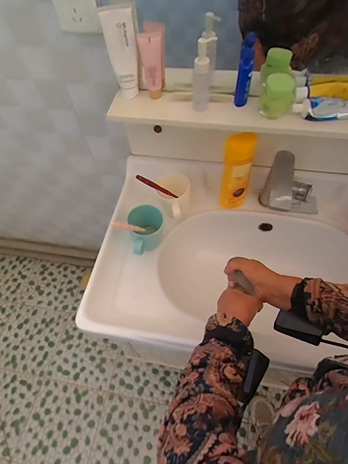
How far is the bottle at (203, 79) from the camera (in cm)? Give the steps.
Edge pixels: (203, 37), (200, 111)
Real size ≈ 14.1 cm
Size in pixels = sqrt((203 - 200)^2 + (111 - 37)^2) = 74 px
Focal length ≈ 280 px
Depth = focal length * real size / size in pixels = 280 * 14.1 / 74 = 53.4 cm
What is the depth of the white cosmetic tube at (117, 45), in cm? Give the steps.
Edge pixels: (115, 5), (127, 99)
Real size ≈ 18.4 cm
Size in pixels = sqrt((127 - 115)^2 + (99 - 5)^2) = 95 px
Depth = focal length * real size / size in pixels = 280 * 18.4 / 95 = 54.2 cm
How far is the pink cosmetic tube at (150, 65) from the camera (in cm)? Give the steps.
Edge pixels: (149, 32), (151, 98)
Real size ≈ 13.2 cm
Size in pixels = sqrt((151 - 149)^2 + (98 - 32)^2) = 66 px
Depth = focal length * real size / size in pixels = 280 * 13.2 / 66 = 56.0 cm
